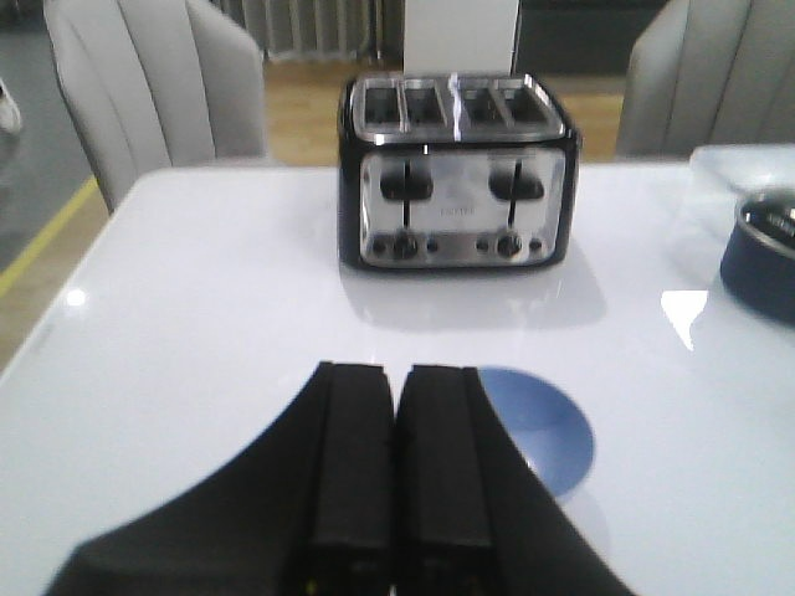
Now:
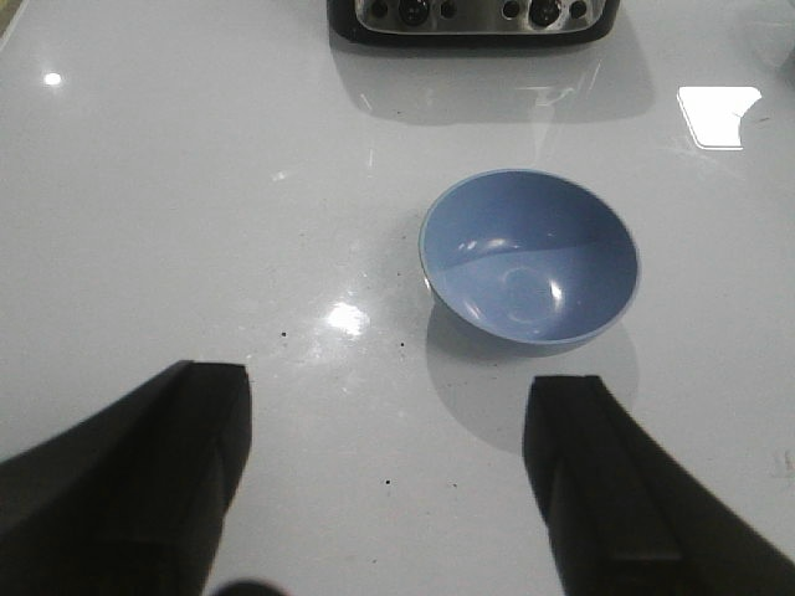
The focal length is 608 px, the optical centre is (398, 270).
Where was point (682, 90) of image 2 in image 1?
[631, 302]
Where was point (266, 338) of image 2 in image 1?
hidden
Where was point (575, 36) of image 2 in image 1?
[537, 266]
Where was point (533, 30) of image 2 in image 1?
[502, 262]
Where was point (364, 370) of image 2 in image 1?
hidden
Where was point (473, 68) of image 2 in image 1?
[457, 288]
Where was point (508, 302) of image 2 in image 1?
hidden
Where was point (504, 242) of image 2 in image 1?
hidden
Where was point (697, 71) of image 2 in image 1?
[642, 287]
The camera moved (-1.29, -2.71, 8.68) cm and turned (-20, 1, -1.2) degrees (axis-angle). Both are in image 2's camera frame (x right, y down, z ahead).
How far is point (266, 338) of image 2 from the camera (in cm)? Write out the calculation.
Match in image 1: hidden, so can't triangulate
Depth ≈ 39.9 cm
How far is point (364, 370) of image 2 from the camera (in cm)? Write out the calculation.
Match in image 1: hidden, so can't triangulate
Depth ≈ 38.7 cm
